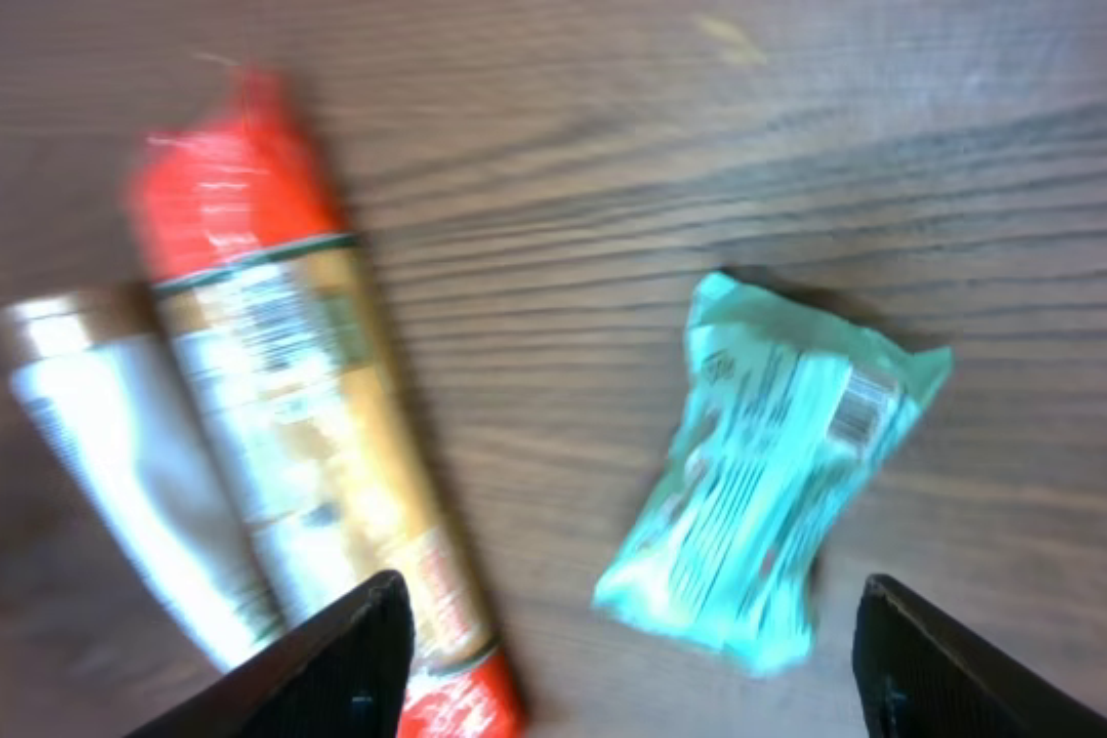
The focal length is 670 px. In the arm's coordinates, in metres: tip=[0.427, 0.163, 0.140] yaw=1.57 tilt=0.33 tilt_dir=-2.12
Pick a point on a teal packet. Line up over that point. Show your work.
Teal packet: at (810, 392)
Spot straight below the gripper: (739, 380)
Offset right in the image: about 0.022 m
Offset up in the image: about 0.000 m
Image right, in the arm's axes = (cos(yaw), sin(yaw)) = (cos(1.57), sin(1.57)) = (0.001, 1.000)
Image up, in the arm's axes = (-sin(yaw), cos(yaw)) = (-1.000, 0.001)
Move = offset right * image right + offset up * image up = 0.022 * (0.001, 1.000) + 0.000 * (-1.000, 0.001) = (0.000, 0.022) m
Target = tip + move = (0.427, 0.163) + (0.000, 0.022) = (0.427, 0.185) m
Length of the move = sqrt(0.000^2 + 0.022^2) = 0.022 m
Lined up already (within 0.02 m)? 0.022 >= 0.02, so no
